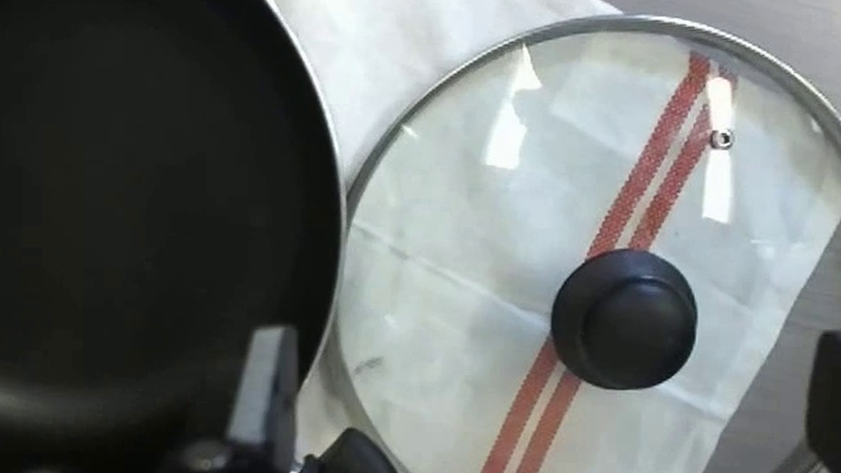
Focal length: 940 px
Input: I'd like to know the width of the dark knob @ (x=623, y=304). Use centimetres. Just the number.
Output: 5.6
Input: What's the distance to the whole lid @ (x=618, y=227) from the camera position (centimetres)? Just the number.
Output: 41.6
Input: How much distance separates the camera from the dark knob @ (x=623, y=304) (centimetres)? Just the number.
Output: 36.5
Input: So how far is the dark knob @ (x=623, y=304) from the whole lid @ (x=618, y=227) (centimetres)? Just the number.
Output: 6.1
